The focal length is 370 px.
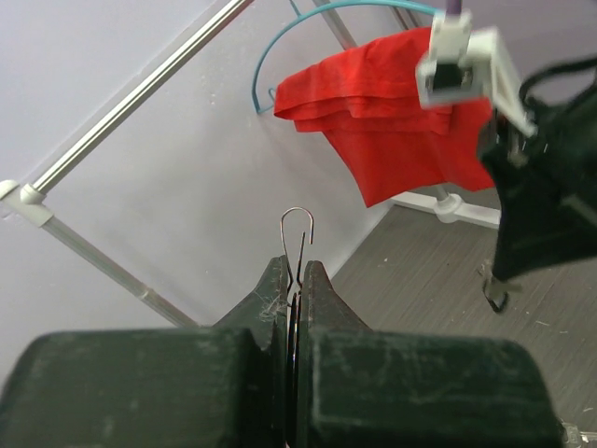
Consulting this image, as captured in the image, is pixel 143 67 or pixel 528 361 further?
pixel 143 67

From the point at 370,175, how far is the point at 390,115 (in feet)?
0.514

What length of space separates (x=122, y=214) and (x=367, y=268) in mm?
504

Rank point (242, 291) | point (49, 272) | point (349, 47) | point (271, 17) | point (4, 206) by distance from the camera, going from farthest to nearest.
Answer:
point (242, 291) → point (271, 17) → point (49, 272) → point (4, 206) → point (349, 47)

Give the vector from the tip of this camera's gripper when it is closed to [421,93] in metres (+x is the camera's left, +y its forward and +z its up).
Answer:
(-0.076, 0.069, 0.096)

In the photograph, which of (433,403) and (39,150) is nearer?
(433,403)

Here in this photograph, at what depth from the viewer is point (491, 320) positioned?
53.8 cm

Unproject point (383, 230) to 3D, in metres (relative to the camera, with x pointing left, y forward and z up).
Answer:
(-0.197, 0.849, -0.010)

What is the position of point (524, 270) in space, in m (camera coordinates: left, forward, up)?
(-0.164, 0.263, -0.032)

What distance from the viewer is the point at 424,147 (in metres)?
0.604

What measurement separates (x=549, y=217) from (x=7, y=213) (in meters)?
0.740

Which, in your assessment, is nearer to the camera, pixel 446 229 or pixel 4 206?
pixel 4 206

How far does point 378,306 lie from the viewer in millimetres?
704

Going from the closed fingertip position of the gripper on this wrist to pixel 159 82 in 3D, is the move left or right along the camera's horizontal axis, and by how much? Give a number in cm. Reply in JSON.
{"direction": "left", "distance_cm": 17.5}

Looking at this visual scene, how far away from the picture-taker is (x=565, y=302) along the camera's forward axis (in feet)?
1.591

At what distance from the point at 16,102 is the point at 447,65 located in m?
0.664

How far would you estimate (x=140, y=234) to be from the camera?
69.3cm

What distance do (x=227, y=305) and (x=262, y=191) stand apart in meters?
0.261

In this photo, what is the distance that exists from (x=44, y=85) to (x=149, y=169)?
0.205m

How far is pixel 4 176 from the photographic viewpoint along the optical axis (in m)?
0.589

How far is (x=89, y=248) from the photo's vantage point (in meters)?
0.468

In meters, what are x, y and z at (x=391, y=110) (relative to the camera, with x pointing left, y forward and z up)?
(-0.138, 0.542, 0.172)

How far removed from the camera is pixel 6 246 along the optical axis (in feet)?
1.993

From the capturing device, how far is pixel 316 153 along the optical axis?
2.655 feet

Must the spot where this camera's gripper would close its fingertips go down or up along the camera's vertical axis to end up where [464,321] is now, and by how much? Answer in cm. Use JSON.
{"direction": "down", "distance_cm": 13.2}

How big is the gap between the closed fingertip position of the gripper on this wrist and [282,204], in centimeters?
65.4

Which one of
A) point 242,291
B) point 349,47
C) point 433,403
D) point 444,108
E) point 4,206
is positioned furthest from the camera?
point 242,291
